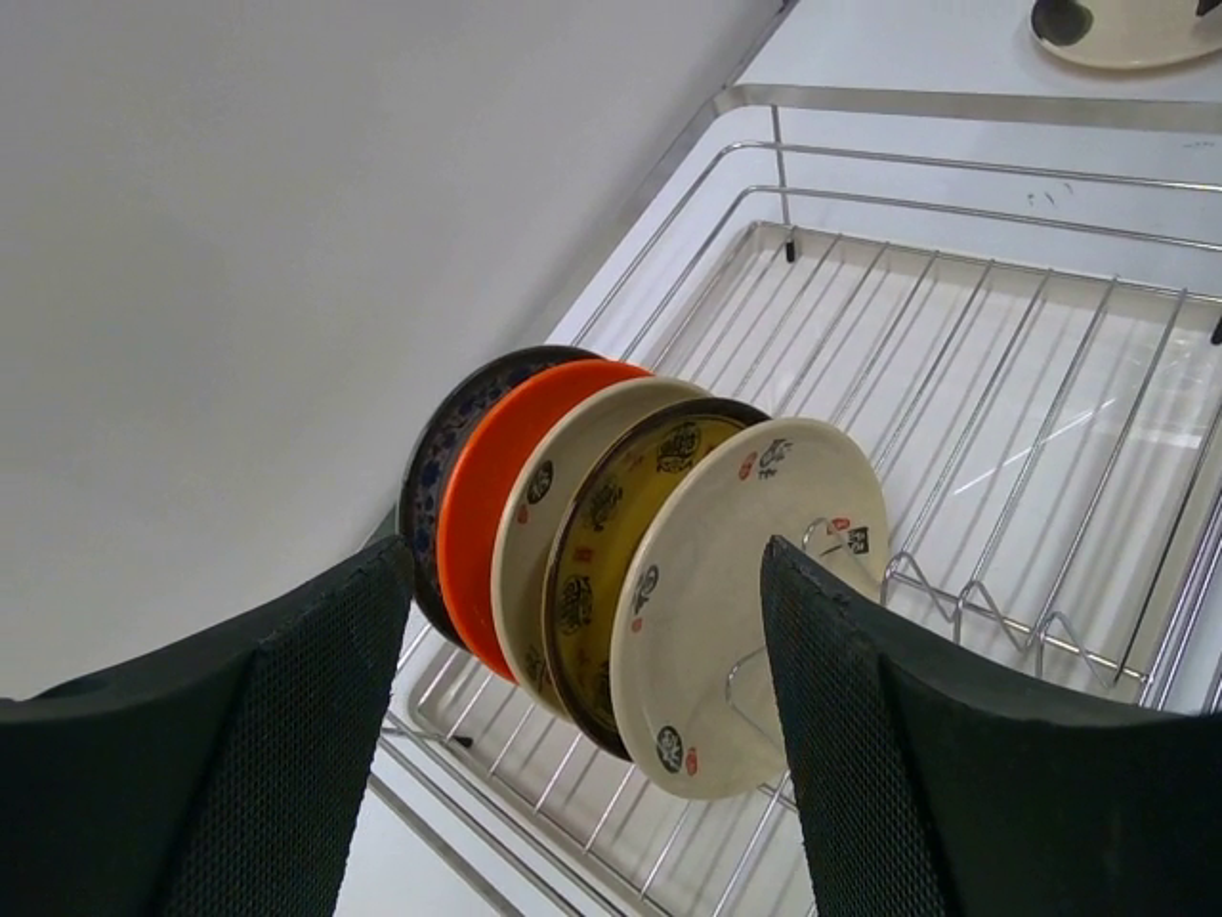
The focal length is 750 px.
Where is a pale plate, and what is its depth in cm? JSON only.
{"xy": [791, 478], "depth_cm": 29.0}
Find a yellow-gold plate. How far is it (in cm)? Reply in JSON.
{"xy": [638, 472], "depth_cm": 29.4}
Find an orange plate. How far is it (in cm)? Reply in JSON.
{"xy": [527, 411], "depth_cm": 30.6}
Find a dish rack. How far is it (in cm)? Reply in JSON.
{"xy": [1003, 323], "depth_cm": 41.4}
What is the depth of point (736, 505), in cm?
27.7
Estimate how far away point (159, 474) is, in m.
0.395
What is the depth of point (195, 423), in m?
0.402
